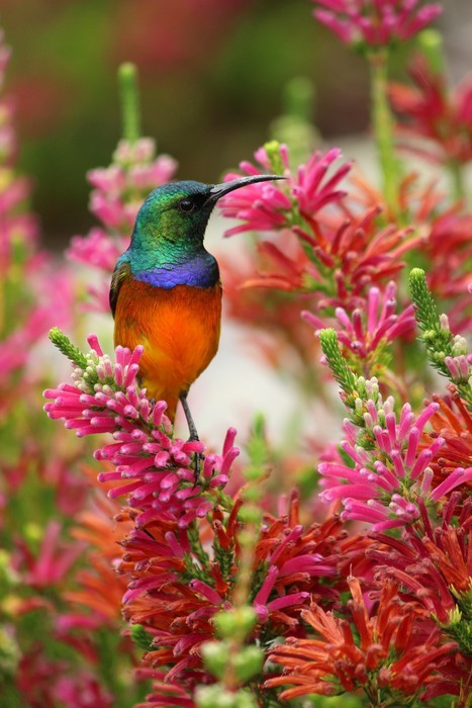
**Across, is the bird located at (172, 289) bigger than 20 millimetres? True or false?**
true

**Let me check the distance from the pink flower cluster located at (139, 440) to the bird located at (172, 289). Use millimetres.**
The distance is about 107 millimetres.

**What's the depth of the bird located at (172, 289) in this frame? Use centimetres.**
60.8 centimetres, roughly.

